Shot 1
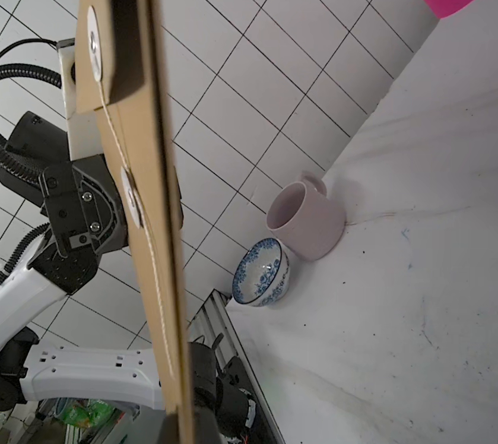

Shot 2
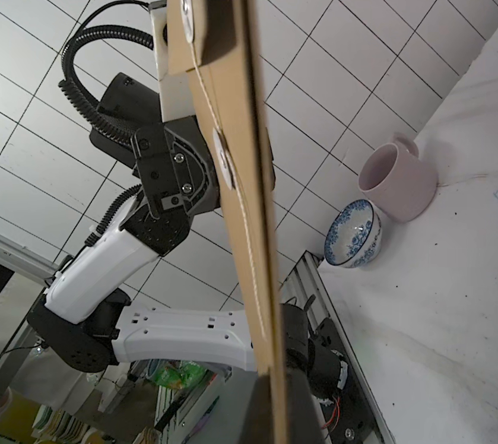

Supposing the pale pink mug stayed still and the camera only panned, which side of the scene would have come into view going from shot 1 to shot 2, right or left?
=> left
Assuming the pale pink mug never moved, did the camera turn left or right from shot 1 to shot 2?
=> left
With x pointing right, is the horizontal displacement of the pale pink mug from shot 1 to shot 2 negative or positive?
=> positive
